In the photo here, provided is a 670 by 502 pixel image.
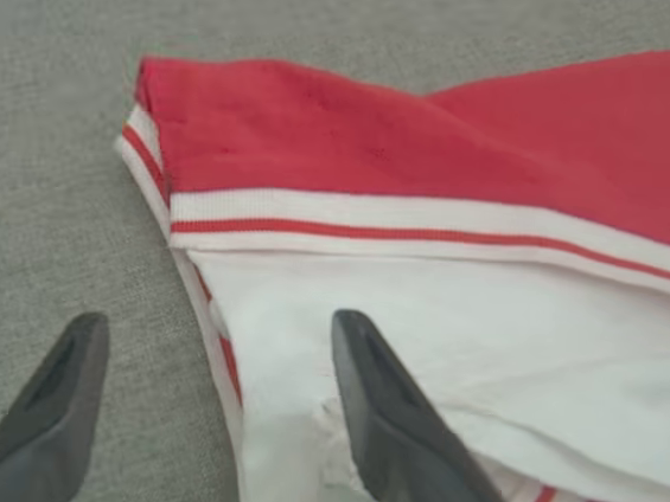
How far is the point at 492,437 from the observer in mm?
138

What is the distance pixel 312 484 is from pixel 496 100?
0.138m

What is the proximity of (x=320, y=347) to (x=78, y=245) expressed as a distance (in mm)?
78

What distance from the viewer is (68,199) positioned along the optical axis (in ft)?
0.550

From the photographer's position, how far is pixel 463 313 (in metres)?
0.160

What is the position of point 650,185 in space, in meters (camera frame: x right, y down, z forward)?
(0.093, -0.019, 0.200)

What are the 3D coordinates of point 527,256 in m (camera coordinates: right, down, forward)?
(0.050, 0.002, 0.169)

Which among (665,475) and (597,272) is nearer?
(665,475)

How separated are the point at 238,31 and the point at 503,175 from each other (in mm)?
103

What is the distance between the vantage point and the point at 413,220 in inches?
6.65

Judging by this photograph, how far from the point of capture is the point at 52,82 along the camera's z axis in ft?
0.609

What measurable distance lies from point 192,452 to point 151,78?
0.111 meters

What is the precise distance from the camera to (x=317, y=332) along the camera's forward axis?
0.490 ft

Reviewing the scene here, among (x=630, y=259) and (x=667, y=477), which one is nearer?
(x=667, y=477)

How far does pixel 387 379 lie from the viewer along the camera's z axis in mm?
90

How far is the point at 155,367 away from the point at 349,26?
0.462 ft

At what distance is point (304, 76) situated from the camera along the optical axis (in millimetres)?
180

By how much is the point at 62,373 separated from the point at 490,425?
9.8 cm

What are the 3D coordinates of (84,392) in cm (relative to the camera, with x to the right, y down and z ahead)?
(-3.7, 2.1, 8.0)

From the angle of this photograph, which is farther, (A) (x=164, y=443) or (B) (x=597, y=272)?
(B) (x=597, y=272)

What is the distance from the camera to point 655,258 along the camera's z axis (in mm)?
175
